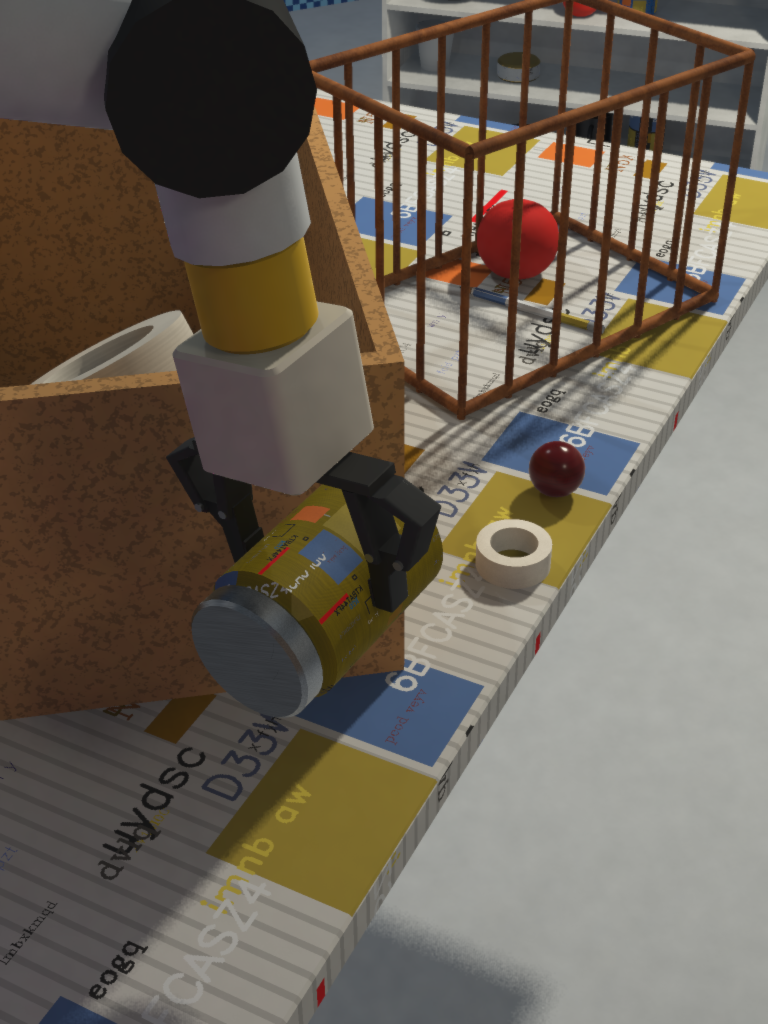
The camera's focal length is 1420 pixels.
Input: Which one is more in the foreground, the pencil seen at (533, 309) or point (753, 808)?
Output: The pencil seen at (533, 309)
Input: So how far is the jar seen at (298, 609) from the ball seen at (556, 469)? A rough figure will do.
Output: ~40 cm
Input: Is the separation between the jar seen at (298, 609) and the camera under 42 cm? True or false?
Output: False
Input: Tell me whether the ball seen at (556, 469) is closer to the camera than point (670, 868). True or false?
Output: True
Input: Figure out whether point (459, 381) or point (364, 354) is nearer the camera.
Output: Point (364, 354)
